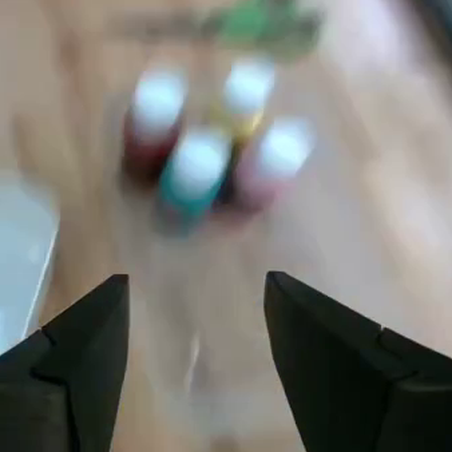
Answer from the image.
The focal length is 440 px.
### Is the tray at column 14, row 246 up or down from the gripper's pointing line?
The gripper should go down.

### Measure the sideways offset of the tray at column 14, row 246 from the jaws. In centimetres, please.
Best guess: 11.7 centimetres left.

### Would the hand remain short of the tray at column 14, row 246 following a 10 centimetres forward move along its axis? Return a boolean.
true

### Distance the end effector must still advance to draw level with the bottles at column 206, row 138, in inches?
5.7 inches.

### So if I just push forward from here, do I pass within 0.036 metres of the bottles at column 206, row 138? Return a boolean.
true

